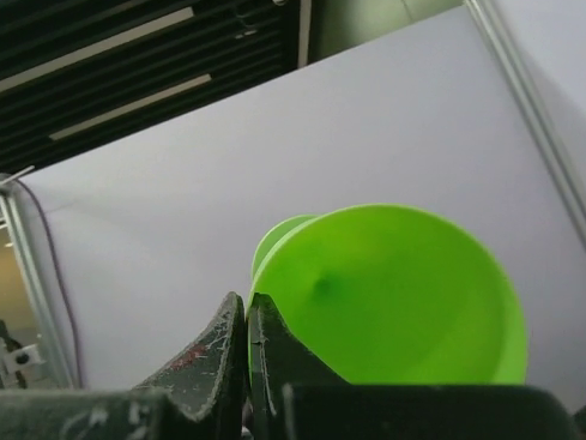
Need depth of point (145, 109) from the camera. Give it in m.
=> 3.360 metres
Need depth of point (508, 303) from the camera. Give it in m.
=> 0.147 metres
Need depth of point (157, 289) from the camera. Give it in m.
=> 0.903 metres
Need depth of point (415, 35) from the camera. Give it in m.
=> 0.965 metres
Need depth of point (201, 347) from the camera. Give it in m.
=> 0.095 metres
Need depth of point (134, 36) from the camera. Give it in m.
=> 2.573 metres
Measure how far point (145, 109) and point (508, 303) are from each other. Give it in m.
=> 3.505 metres
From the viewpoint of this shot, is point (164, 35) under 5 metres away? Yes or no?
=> yes
